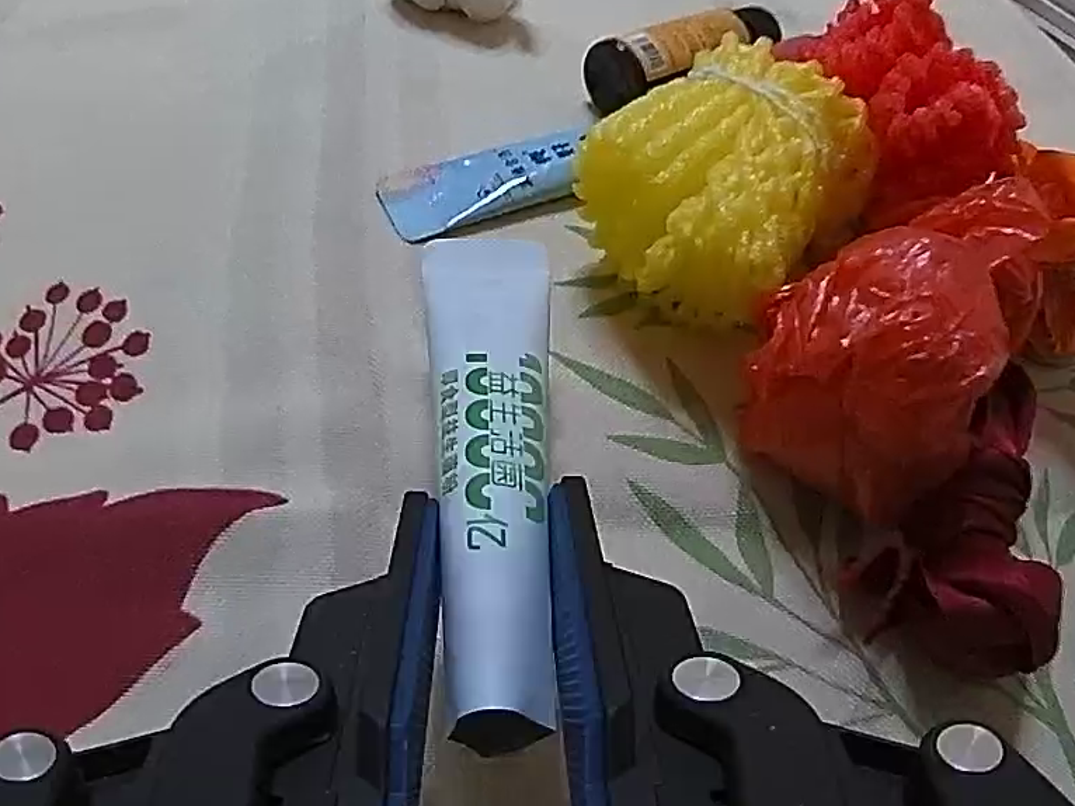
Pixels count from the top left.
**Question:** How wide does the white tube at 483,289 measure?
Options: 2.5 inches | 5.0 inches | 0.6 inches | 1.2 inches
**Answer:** 0.6 inches

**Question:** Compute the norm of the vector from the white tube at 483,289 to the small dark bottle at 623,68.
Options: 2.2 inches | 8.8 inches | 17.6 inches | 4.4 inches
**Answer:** 4.4 inches

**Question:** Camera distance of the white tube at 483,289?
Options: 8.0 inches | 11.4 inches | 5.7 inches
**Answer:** 5.7 inches

